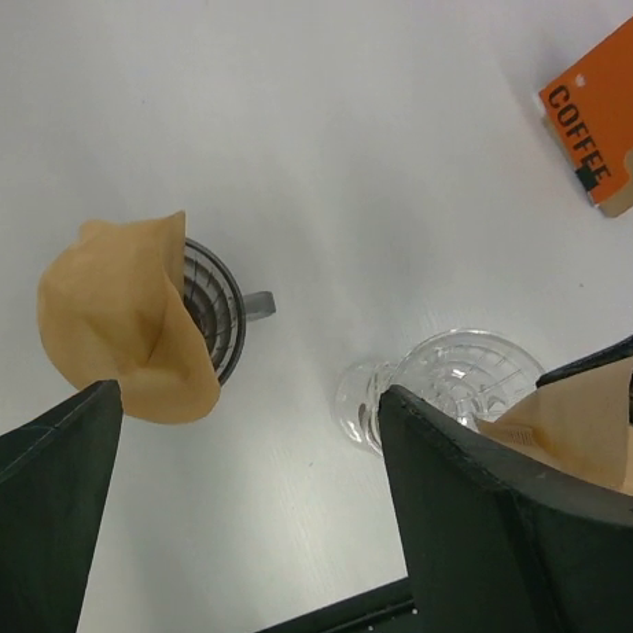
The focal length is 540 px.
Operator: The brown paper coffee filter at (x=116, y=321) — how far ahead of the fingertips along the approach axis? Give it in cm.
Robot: Close to 12.8 centimeters.
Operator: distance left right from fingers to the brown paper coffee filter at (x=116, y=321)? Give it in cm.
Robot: 7.8 centimeters left or so.
